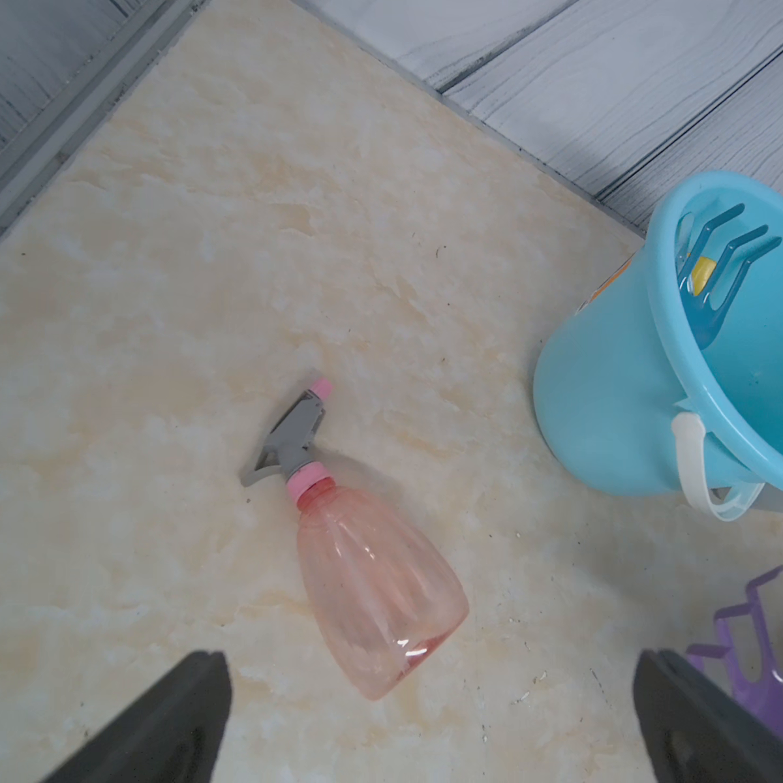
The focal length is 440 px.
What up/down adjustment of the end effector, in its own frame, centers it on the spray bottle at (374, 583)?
0.106 m down.
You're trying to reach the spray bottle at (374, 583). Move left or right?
Left.
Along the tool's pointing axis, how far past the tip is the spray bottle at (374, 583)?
0.118 m.
